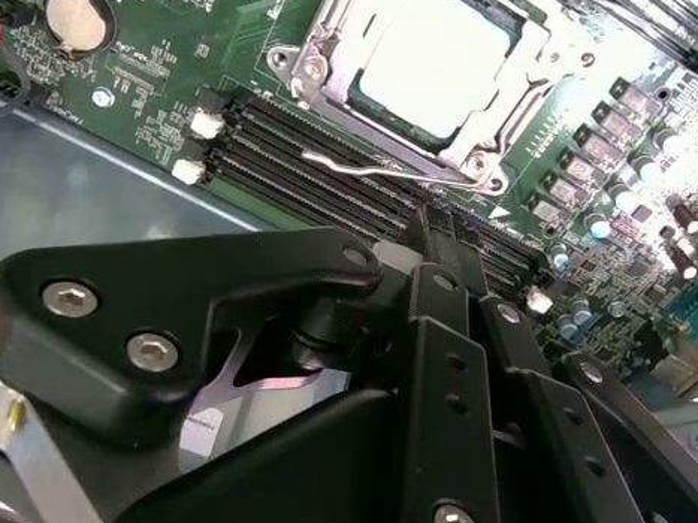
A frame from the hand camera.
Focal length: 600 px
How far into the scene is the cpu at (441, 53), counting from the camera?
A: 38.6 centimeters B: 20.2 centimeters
B
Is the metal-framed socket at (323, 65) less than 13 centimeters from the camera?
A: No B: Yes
A
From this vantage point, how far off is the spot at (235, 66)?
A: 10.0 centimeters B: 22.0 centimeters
B
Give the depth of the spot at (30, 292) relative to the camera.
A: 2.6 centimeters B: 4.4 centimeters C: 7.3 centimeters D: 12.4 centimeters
C
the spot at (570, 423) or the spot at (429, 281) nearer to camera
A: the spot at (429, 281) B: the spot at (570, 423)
B
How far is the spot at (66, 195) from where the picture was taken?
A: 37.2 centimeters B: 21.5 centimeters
B
